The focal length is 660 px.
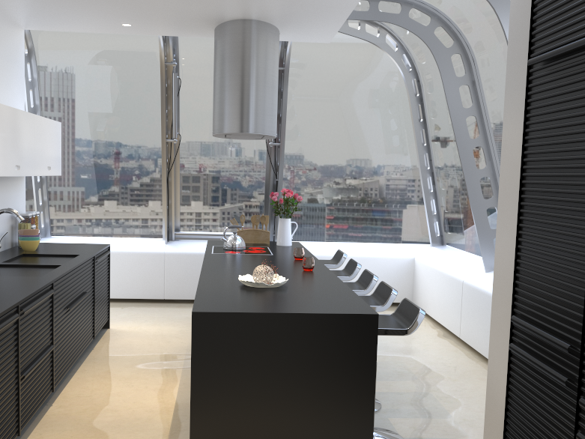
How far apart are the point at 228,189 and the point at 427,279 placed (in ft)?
8.69

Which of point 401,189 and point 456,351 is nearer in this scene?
point 456,351

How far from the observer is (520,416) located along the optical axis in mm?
2799

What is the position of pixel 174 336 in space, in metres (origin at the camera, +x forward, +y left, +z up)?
(6.38, 1.14, -1.14)

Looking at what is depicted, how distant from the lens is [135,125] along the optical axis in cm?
790

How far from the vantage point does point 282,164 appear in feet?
26.9

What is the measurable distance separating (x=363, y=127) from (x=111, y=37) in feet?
10.2

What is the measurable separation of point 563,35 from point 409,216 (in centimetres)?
612

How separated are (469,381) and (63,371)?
10.2ft

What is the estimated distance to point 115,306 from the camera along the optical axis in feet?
25.4

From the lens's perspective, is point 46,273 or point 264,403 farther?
point 46,273

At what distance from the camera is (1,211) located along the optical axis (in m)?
4.97

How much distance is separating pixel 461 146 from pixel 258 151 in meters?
2.70

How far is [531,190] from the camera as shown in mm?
2776

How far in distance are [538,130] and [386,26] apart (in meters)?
4.84

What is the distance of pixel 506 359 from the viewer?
2.98 metres

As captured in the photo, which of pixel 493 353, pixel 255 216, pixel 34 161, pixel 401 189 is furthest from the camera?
pixel 401 189

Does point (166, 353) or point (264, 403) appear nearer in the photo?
point (264, 403)

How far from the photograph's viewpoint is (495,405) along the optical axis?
3087 millimetres

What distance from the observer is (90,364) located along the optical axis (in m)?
5.36

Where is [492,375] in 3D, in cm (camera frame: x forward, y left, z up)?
(313, -94, -74)

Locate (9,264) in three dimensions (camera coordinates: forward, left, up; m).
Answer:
(4.97, 2.15, -0.34)

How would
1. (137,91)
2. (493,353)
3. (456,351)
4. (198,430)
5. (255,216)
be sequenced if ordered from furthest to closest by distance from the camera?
1. (137,91)
2. (255,216)
3. (456,351)
4. (198,430)
5. (493,353)
